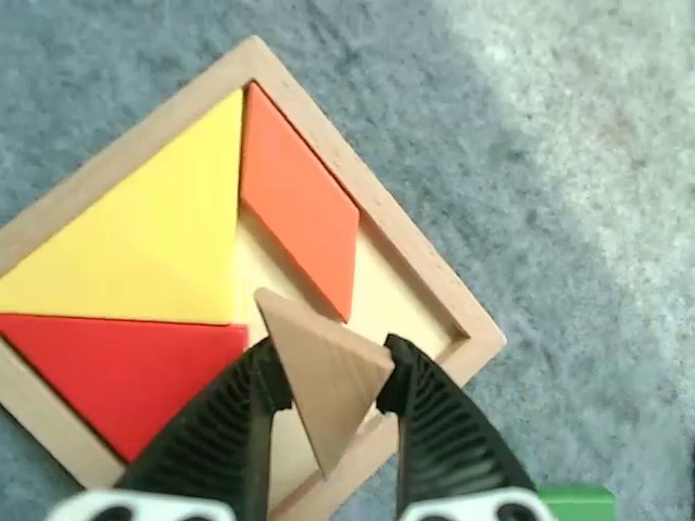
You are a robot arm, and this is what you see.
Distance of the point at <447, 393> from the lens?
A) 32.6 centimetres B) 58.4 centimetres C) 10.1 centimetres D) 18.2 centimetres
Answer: C) 10.1 centimetres
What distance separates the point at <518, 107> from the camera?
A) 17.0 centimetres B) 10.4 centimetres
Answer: A) 17.0 centimetres
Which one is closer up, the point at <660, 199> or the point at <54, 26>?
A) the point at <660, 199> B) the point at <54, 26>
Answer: B) the point at <54, 26>
